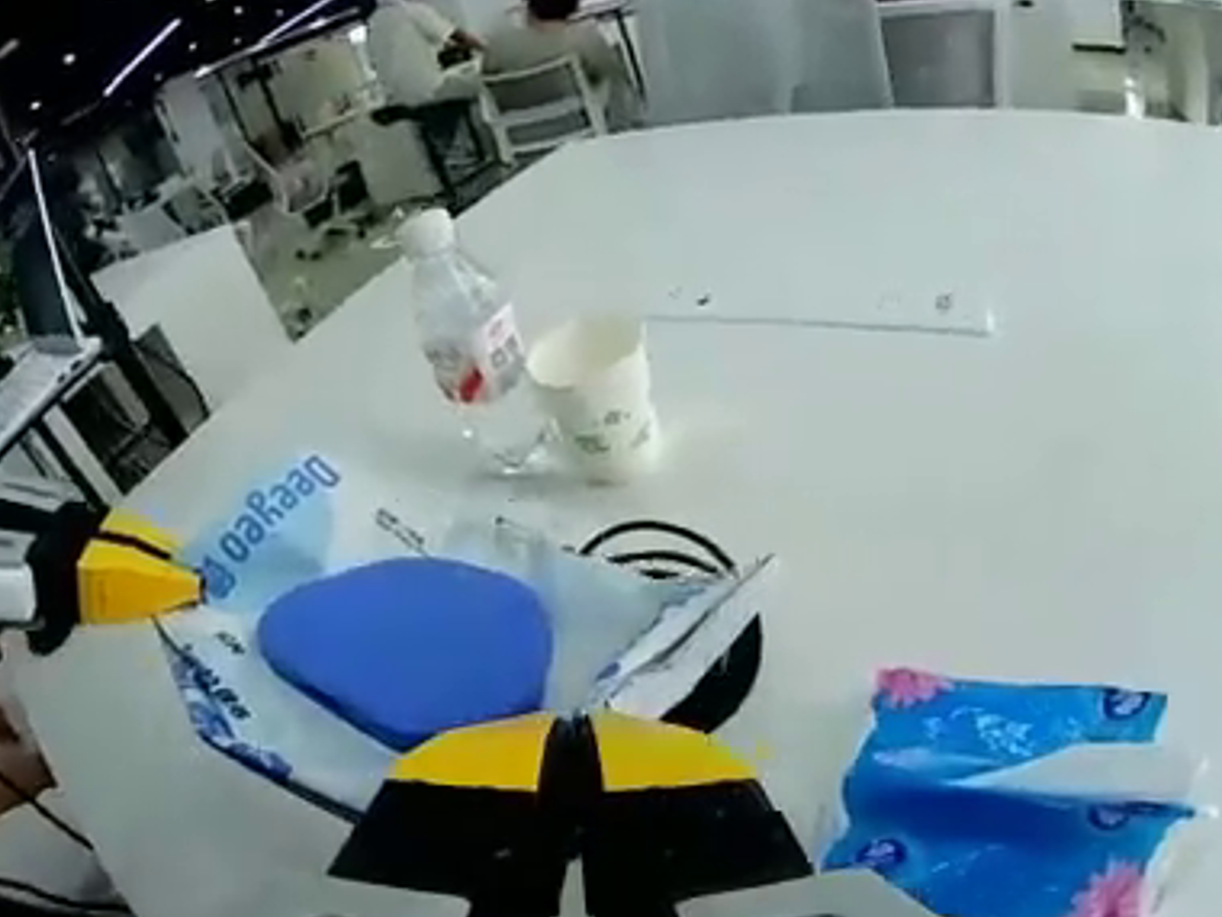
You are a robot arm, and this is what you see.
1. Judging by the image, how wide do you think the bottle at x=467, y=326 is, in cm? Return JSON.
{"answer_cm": 6.0}
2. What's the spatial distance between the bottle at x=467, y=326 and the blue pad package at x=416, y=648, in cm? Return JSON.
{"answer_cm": 24.2}
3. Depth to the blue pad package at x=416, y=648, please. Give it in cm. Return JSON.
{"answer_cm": 19.4}
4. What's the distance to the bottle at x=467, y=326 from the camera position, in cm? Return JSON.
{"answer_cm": 40.3}
